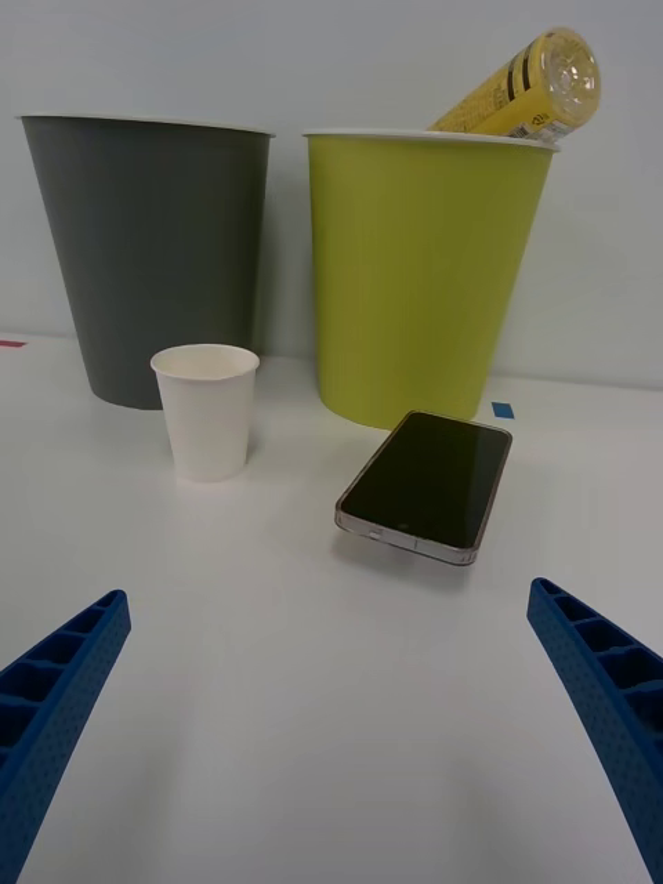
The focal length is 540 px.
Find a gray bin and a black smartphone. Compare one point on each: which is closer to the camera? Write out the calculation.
Gray bin: at (144, 238), depth ≈ 40.5 cm
Black smartphone: at (435, 486), depth ≈ 32.5 cm
Comparison: 32.5 < 40.5
Answer: black smartphone
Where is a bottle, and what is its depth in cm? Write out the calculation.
Pixel: (555, 84)
Edges: (497, 72), (553, 141)
Size in pixels = sqrt((553 - 497)^2 + (141 - 72)^2) = 89 px
Actual size ≈ 6.1 cm
Distance = focal length * actual size / size in pixels = 540 * 6.1 / 89 = 37.0 cm
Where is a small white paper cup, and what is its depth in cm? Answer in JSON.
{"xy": [207, 404], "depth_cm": 35.0}
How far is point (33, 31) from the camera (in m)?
0.50
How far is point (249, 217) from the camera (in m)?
0.46
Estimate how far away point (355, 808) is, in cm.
19.6
